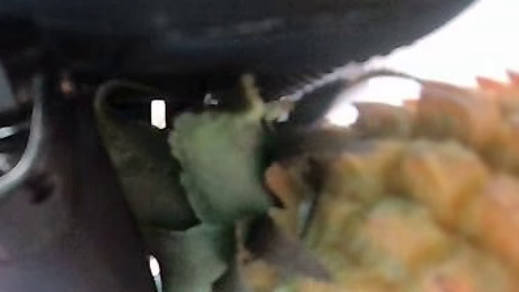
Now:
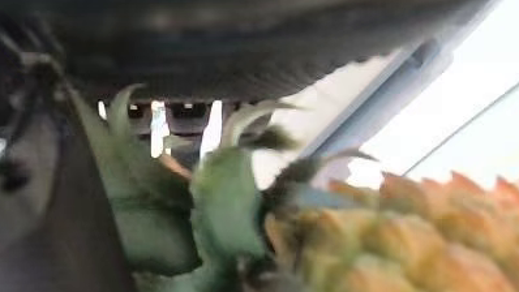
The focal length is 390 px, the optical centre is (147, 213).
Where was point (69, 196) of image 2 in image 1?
on the gripper
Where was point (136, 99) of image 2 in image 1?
on the gripper
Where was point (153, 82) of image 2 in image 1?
on the gripper
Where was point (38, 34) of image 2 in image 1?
on the gripper
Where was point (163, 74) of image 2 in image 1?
on the gripper
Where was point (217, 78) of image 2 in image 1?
on the gripper
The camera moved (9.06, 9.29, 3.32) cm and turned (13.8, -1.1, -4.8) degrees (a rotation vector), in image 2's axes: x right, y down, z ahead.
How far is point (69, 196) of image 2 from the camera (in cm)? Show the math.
Match in image 1: it moves with the camera, so can't triangulate
Estimated depth: about 6.3 cm
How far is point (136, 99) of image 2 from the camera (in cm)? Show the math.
Match in image 1: it moves with the camera, so can't triangulate
Estimated depth: about 7.3 cm
